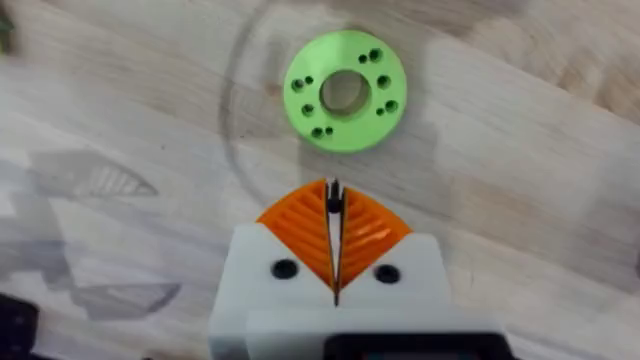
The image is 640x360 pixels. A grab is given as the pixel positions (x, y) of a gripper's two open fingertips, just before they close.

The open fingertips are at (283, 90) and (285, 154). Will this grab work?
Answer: No

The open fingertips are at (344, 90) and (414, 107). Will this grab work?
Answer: Yes

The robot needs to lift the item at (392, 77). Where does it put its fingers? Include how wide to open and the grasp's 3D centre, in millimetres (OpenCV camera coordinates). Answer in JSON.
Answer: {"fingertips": [[341, 92], [416, 71]], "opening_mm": 57, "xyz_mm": [41, -69, 275]}

